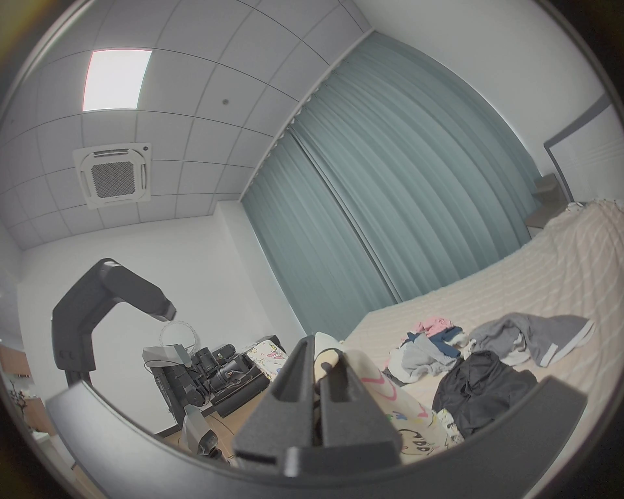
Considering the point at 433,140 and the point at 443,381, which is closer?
the point at 443,381

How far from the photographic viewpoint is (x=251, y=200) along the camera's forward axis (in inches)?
109.54

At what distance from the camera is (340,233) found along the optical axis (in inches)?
72.67

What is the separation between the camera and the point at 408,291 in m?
1.47

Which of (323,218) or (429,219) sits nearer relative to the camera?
(429,219)

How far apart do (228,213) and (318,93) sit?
89.73 inches

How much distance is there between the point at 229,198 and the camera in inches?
110.16

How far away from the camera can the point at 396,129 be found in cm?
124.5

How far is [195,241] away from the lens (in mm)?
2489

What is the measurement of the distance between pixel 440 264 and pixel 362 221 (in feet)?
2.78

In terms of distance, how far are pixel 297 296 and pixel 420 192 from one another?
6.728ft

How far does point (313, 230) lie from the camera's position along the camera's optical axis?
6.801 ft

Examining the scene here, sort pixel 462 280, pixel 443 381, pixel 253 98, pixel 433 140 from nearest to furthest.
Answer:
pixel 443 381, pixel 462 280, pixel 433 140, pixel 253 98

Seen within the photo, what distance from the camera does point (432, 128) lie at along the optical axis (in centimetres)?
105.2

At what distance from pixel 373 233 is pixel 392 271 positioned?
418 mm

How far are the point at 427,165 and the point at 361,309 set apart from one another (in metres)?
1.62

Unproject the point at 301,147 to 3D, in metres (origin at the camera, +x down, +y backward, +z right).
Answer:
(-1.292, -1.936, -0.139)

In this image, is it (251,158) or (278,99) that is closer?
(278,99)

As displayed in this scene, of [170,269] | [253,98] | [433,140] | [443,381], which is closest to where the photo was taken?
[443,381]

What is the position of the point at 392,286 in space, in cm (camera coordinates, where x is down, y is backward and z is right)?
(36.3, -155.3, 79.6)

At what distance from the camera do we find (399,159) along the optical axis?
130.4cm

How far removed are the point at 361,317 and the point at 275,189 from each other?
207.8 cm

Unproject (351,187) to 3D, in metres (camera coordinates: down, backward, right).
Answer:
(-0.635, -1.652, 0.406)
